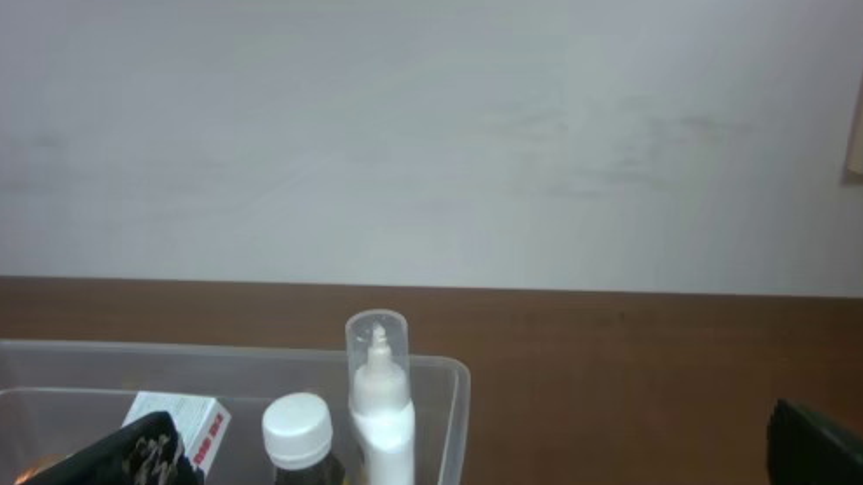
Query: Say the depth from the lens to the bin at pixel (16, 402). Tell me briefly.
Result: I'd estimate 36.6 centimetres.
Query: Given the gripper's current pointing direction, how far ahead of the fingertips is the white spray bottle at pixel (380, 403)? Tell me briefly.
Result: Approximately 14.4 centimetres.
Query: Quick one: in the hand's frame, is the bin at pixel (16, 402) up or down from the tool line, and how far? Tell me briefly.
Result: Move 18.0 centimetres down.
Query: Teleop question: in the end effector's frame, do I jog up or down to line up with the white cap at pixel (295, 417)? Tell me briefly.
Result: Move down.
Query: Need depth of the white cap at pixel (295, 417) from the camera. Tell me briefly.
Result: Roughly 25.7 centimetres.
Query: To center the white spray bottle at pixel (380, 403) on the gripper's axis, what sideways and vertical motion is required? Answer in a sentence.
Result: Move the gripper 3.5 centimetres to the left and 11.7 centimetres down.
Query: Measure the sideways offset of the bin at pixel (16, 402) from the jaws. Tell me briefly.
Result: For the bin at pixel (16, 402): 28.6 centimetres to the left.
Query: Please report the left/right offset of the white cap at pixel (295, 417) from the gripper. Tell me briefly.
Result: I'd say 7.2 centimetres to the left.
